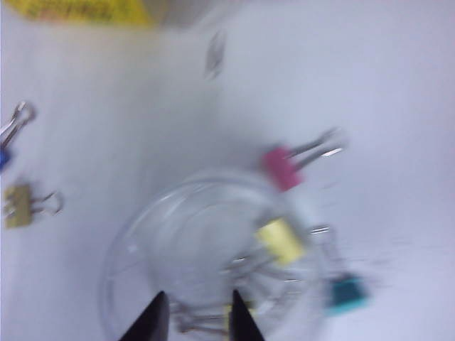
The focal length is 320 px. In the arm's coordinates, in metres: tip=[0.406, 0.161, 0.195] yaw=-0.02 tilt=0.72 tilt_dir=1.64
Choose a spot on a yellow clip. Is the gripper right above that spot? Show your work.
Yellow clip: at (282, 242)
Where the gripper would land: (233, 257)
Offset right in the picture ≈ 0.030 m
Offset up in the picture ≈ 0.010 m
Picture right, in the arm's axes = (cos(yaw), sin(yaw)) = (cos(-0.02), sin(-0.02)) = (1.000, -0.020)
Picture up, in the arm's axes = (-sin(yaw), cos(yaw)) = (0.020, 1.000)
Move = offset right · picture right + offset up · picture up = 0.030 · (1.000, -0.020) + 0.010 · (0.020, 1.000) = (0.030, 0.009) m
Goal = tip + move = (0.406, 0.161) + (0.030, 0.009) = (0.436, 0.170) m
Distance to move = √(0.030² + 0.009²) = 0.031 m
Lined up (within 0.02 m)? 0.031 ≥ 0.02, so no
